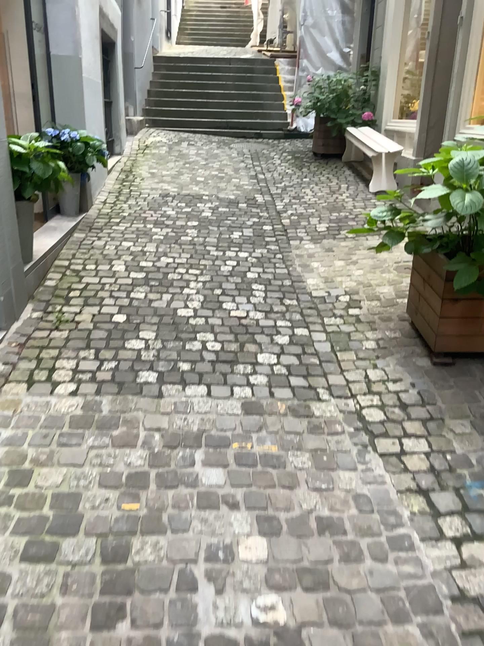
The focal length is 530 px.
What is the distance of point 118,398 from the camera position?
2371 mm

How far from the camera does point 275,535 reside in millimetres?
1738

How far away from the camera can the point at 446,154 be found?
235 cm

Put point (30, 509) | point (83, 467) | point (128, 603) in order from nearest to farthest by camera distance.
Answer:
point (128, 603) → point (30, 509) → point (83, 467)

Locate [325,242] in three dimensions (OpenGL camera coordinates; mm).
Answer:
(701, 612, -4449)

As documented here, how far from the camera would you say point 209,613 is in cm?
148

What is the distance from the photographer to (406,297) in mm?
3123

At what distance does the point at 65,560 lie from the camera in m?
1.59

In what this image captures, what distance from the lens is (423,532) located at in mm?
1796

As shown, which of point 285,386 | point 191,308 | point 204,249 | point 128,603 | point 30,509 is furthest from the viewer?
point 204,249

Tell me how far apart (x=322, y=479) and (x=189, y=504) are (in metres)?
0.51

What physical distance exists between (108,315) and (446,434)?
6.26 ft

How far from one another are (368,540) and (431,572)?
0.68ft

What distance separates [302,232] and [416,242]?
2.13 meters

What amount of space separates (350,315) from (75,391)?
1.68 m

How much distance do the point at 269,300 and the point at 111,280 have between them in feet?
3.49

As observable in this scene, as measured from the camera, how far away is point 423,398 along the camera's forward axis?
248 cm

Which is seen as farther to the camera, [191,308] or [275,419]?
[191,308]

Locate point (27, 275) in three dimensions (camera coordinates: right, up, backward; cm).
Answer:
(-128, 24, -320)

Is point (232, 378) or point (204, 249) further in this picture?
point (204, 249)

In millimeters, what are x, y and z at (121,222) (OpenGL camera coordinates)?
(-1056, 825, -4707)

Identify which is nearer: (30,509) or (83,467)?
(30,509)

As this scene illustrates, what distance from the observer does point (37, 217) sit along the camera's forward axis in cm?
464
